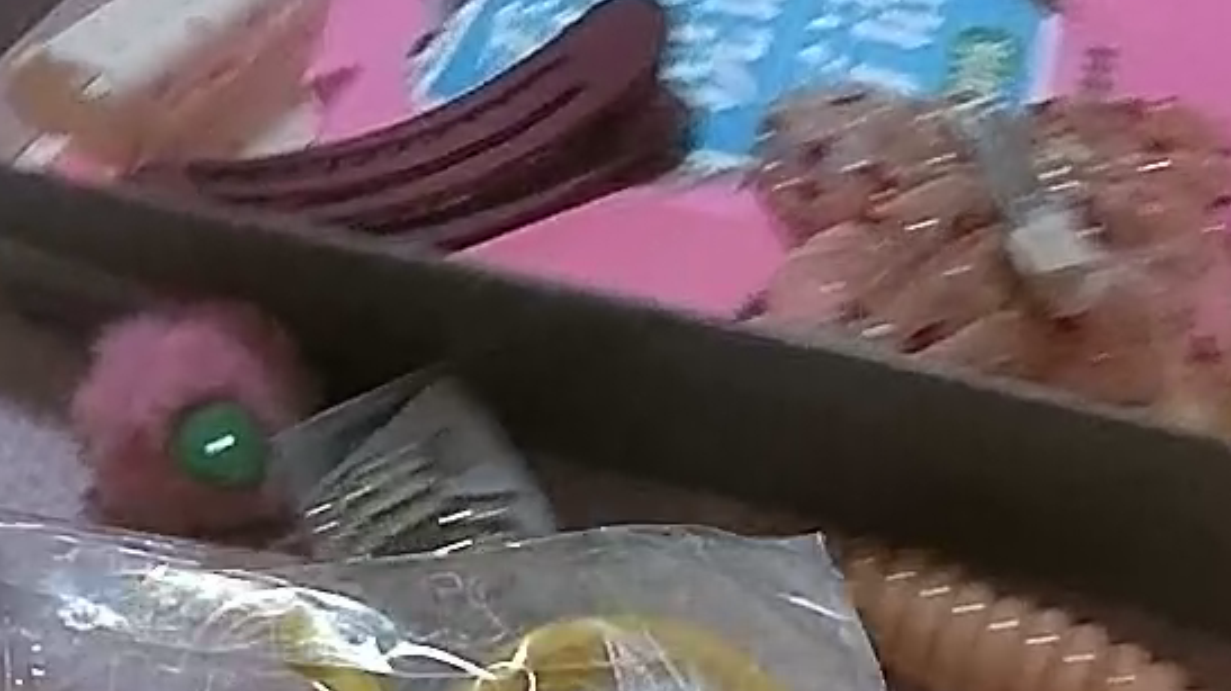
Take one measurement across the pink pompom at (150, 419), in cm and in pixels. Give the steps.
Physical size ≈ 3.5 cm
Edge pixels: (73, 419), (295, 419)
Size in pixels = 295 − 73 = 222 px
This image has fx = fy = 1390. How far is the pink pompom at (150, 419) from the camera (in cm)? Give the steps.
Depth = focal length × physical size / size in pixels = 1390 × 3.5 / 222 = 21.9 cm
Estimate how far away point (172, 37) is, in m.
0.236
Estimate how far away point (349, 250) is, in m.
0.194
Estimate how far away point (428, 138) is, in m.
0.252
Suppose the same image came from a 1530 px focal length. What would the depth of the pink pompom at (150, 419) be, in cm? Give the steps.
Depth = focal length × physical size / size in pixels = 1530 × 3.5 / 222 = 24.1 cm
